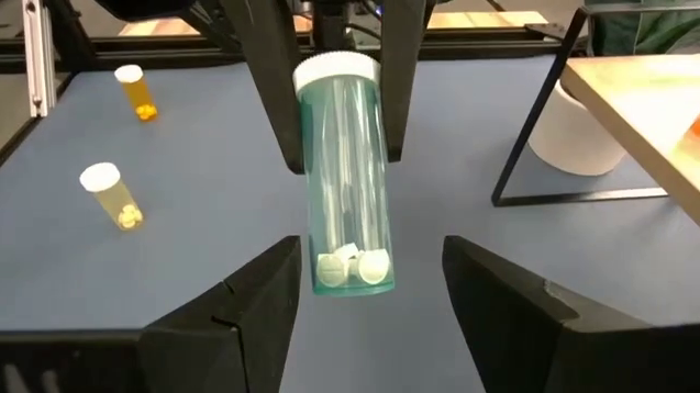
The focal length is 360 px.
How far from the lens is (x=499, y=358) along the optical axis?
0.256 feet

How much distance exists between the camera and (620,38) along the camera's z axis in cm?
28.8

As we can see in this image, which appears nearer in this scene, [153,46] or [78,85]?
[78,85]

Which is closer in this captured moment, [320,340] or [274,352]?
[274,352]

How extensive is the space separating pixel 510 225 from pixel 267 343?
307mm

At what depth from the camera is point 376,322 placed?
10.49 inches

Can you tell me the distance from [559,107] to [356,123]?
338 millimetres

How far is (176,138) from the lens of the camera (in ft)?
1.340

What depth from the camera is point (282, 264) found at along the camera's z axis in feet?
0.272

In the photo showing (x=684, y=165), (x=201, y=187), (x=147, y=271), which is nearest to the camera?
(x=684, y=165)

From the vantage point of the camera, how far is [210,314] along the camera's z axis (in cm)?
6.1

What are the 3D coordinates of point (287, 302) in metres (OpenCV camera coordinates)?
(-0.015, 0.026, 0.087)

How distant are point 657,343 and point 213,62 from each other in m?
0.576

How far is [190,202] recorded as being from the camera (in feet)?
1.123

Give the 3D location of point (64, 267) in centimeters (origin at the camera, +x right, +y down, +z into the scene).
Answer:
(-23.8, 5.9, 29.2)

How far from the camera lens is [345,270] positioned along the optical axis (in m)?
0.087

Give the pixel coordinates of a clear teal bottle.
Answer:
(343,173)

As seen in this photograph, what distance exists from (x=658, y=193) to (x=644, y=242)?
0.074 metres
